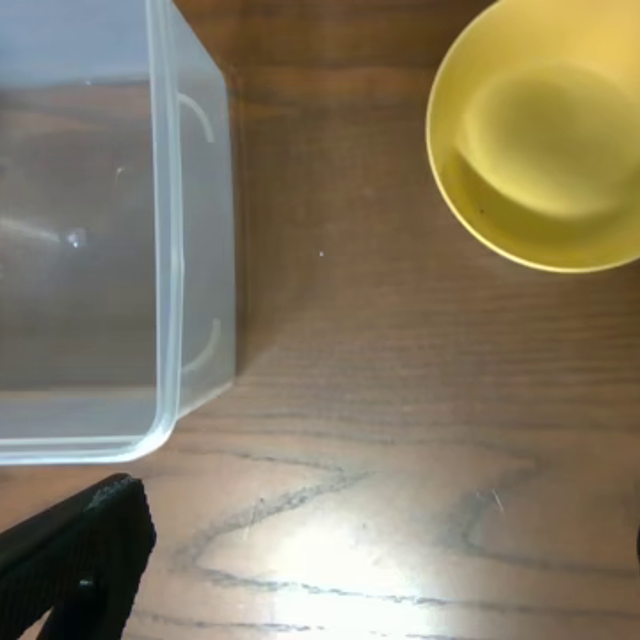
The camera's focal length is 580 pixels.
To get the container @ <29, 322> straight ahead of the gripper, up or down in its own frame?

down

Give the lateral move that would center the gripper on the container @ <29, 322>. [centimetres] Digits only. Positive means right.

-18.7

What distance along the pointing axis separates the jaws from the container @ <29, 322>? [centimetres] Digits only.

19.7

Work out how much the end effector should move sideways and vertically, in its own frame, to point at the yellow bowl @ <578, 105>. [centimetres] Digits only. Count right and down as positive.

9.0, -4.9

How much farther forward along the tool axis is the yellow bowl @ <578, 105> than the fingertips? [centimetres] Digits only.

21.9

